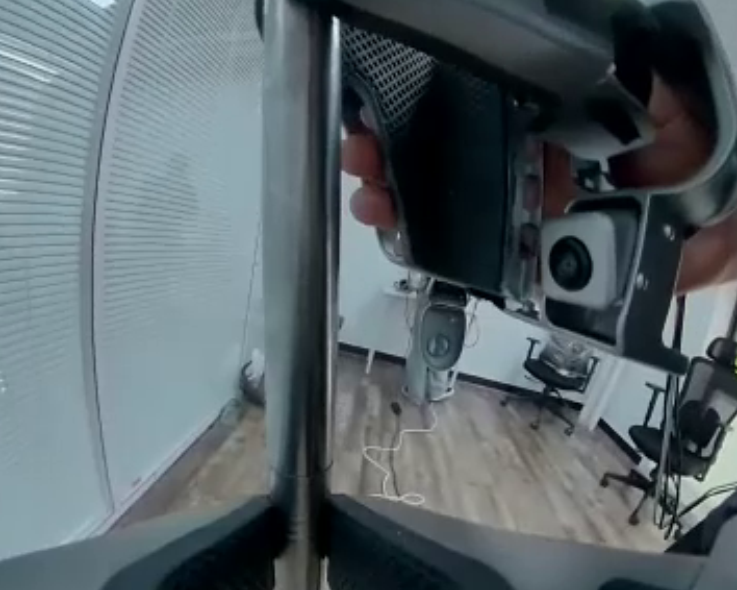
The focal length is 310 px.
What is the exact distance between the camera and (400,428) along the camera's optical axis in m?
1.805

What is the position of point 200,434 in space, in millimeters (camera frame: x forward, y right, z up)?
(1231, -771, -649)

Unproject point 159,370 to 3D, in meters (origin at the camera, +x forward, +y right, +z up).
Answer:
(0.885, -0.700, -0.241)

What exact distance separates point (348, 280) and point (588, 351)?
2204mm

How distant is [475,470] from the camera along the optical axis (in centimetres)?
155.3

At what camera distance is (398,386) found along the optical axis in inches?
96.07

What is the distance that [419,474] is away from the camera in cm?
140.7

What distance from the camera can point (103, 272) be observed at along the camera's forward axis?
23.46 inches

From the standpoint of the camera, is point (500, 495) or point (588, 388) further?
point (588, 388)

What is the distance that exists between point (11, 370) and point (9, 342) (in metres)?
0.059

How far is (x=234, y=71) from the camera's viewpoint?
3.340 feet

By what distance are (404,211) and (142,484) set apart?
1.253 m

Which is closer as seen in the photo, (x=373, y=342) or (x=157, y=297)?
(x=157, y=297)

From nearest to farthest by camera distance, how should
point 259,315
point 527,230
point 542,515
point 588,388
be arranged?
point 527,230 → point 542,515 → point 259,315 → point 588,388

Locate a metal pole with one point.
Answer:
(300, 232)

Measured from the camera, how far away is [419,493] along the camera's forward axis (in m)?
1.267

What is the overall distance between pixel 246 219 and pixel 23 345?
1.121 metres

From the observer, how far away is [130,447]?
29.14 inches
